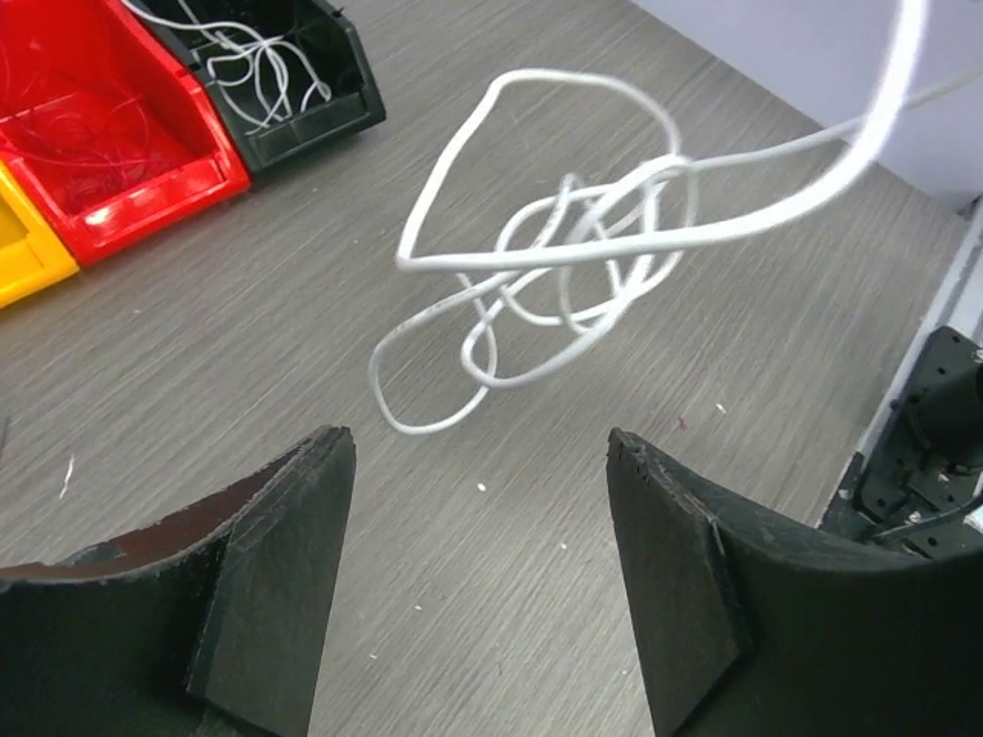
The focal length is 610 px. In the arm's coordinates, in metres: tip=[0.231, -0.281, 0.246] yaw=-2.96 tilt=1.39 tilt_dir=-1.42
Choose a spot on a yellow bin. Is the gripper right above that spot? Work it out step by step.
Yellow bin: pixel (36, 260)
Where the gripper would land: (426, 594)
Error right in the image ≈ -0.245 m
Error up in the image ≈ 0.179 m
Image right, in the arm's axes = (cos(yaw), sin(yaw)) = (cos(-2.96), sin(-2.96)) = (-0.984, -0.181)
Image up, in the arm's axes = (-sin(yaw), cos(yaw)) = (0.181, -0.984)
Move = error right × image right + error up × image up = -0.245 × (-0.984, -0.181) + 0.179 × (0.181, -0.984) = (0.273, -0.132) m
Goal = tip + move = (0.231, -0.281) + (0.273, -0.132) = (0.504, -0.413) m
Length of the move = √(0.273² + (-0.132)²) = 0.303 m
Lined up (within 0.02 m)? 0.303 ≥ 0.02, so no
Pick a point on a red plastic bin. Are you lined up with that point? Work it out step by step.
Red plastic bin: pixel (117, 145)
Where the gripper would land: (426, 594)
Error right in the image ≈ -0.247 m
Error up in the image ≈ 0.312 m
Image right, in the arm's axes = (cos(yaw), sin(yaw)) = (cos(-2.96), sin(-2.96)) = (-0.984, -0.181)
Image up, in the arm's axes = (-sin(yaw), cos(yaw)) = (0.181, -0.984)
Move = error right × image right + error up × image up = -0.247 × (-0.984, -0.181) + 0.312 × (0.181, -0.984) = (0.300, -0.262) m
Goal = tip + move = (0.231, -0.281) + (0.300, -0.262) = (0.531, -0.543) m
Length of the move = √(0.300² + (-0.262)²) = 0.398 m
Lined up (within 0.02 m)? 0.398 ≥ 0.02, so no
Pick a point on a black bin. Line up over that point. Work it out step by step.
Black bin: pixel (315, 26)
Where the gripper would land: (426, 594)
Error right in the image ≈ -0.108 m
Error up in the image ≈ 0.399 m
Image right, in the arm's axes = (cos(yaw), sin(yaw)) = (cos(-2.96), sin(-2.96)) = (-0.984, -0.181)
Image up, in the arm's axes = (-sin(yaw), cos(yaw)) = (0.181, -0.984)
Move = error right × image right + error up × image up = -0.108 × (-0.984, -0.181) + 0.399 × (0.181, -0.984) = (0.178, -0.373) m
Goal = tip + move = (0.231, -0.281) + (0.178, -0.373) = (0.409, -0.654) m
Length of the move = √(0.178² + (-0.373)²) = 0.413 m
Lined up to begin with (within 0.02 m)? 0.413 ≥ 0.02, so no
